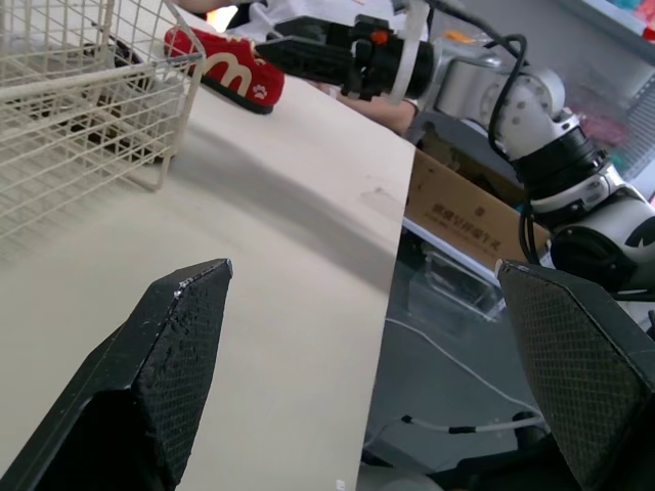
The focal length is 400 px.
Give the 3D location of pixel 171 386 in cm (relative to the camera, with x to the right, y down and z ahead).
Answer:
(-2.6, 2.3, 6.6)

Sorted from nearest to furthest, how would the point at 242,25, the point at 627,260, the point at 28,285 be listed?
the point at 28,285 → the point at 627,260 → the point at 242,25

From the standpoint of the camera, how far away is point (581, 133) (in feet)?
1.06

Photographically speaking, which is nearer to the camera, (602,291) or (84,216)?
(602,291)

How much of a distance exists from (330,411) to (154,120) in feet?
0.78

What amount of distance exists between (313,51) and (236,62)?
0.22 meters

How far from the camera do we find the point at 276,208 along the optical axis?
0.38m

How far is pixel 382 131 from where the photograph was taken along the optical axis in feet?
2.32

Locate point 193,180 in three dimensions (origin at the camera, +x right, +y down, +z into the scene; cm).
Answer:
(-11.6, -5.5, 34.7)

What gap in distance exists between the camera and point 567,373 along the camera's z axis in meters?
0.07

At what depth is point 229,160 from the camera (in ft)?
1.30

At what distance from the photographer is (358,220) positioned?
43.4 centimetres

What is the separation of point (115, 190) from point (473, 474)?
2.017ft

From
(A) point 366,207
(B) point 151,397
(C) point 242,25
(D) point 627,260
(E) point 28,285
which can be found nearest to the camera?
(B) point 151,397

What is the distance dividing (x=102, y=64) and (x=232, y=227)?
0.15 m

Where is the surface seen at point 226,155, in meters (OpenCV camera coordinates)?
(-0.102, -0.088, 0.401)

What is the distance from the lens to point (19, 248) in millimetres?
226

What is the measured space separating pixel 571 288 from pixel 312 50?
10.78 inches

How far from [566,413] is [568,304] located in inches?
0.81

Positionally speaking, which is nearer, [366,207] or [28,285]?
[28,285]

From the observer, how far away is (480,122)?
33.3 cm

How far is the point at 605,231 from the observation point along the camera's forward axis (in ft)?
1.01

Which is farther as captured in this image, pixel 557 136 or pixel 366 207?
pixel 366 207
